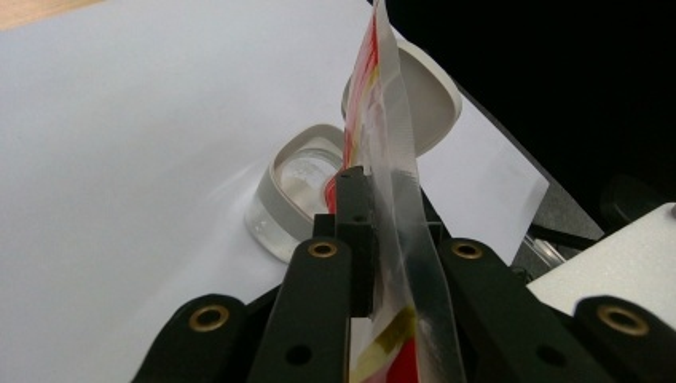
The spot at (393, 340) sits 7.4 centimetres from the camera.
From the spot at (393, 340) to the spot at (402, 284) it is 1.2 centimetres.
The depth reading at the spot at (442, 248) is 7.7 centimetres.
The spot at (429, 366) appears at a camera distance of 6.4 centimetres.
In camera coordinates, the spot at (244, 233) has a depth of 30.1 centimetres.
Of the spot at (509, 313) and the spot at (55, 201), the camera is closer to the spot at (509, 313).
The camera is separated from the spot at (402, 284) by 7.5 centimetres.
